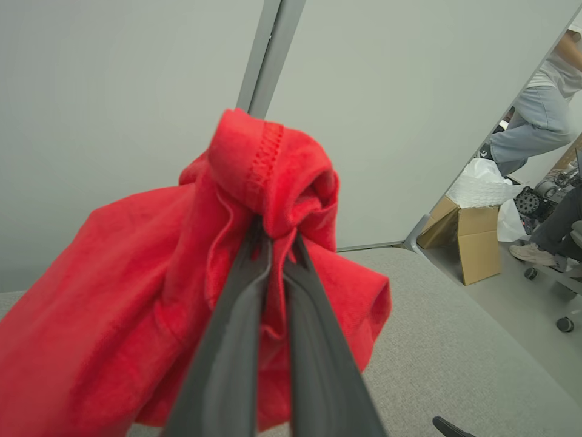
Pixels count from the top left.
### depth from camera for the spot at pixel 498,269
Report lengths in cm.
Its depth is about 151.2 centimetres.

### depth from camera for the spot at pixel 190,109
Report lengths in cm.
Its depth is about 44.3 centimetres.

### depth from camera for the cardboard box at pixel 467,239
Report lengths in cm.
Its depth is about 138.6 centimetres.

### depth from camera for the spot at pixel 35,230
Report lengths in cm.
Its depth is about 41.0 centimetres.

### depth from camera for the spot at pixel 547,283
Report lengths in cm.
Its depth is about 160.0 centimetres.

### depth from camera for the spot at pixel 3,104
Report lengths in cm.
Its depth is about 29.3 centimetres.

